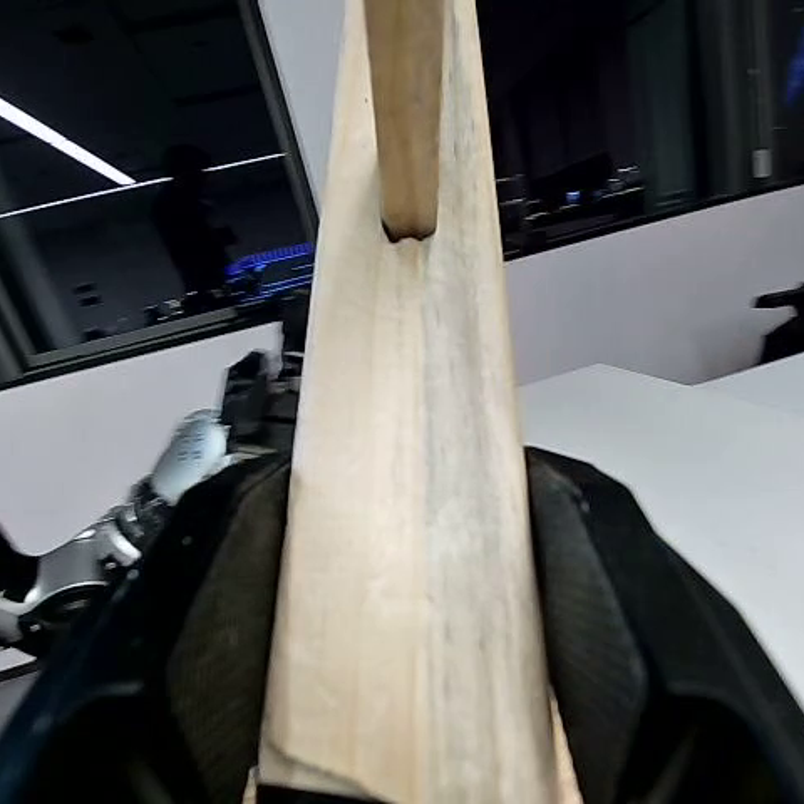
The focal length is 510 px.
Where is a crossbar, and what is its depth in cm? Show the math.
Pixel: (401, 103)
Endpoints: (376, 121), (439, 121)
Size in pixels = 439 - 376 = 63 px
Real size ~ 1.1 cm
Depth = focal length * real size / size in pixels = 510 * 1.1 / 63 = 8.9 cm
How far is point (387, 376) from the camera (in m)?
0.095
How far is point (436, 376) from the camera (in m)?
0.094
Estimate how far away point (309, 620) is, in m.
0.078
